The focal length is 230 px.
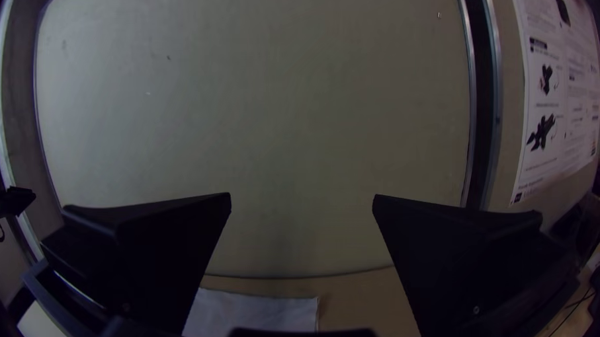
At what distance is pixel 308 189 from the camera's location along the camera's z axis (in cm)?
46.9

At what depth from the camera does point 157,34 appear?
0.364m

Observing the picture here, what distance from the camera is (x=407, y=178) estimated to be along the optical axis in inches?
17.87

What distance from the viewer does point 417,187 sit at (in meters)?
0.460

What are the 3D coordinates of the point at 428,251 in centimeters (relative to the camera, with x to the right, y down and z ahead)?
(4.3, 2.9, 6.5)

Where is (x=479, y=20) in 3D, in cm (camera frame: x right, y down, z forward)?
(41.7, -32.2, 31.1)

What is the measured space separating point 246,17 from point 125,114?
377 millimetres

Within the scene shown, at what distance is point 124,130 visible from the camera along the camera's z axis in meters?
0.444

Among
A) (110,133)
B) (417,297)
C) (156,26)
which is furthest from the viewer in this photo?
(110,133)

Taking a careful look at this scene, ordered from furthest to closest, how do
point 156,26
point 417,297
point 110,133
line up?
1. point 110,133
2. point 156,26
3. point 417,297

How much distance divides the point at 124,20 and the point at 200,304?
2.384ft

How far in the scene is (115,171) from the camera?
486 mm

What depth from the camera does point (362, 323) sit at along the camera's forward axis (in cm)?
38.0

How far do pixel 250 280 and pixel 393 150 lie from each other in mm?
467

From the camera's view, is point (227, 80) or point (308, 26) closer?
point (308, 26)

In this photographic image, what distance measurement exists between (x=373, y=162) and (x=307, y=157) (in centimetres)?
13.4

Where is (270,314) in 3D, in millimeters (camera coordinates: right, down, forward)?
(-64, 328, 426)

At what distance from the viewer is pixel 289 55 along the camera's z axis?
0.380 m

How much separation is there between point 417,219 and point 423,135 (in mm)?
418

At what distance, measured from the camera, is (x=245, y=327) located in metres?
0.389

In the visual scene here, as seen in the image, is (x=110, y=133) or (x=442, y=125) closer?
(x=442, y=125)

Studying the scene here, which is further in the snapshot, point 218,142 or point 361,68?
point 218,142

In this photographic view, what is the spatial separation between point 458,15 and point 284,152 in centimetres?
49.9
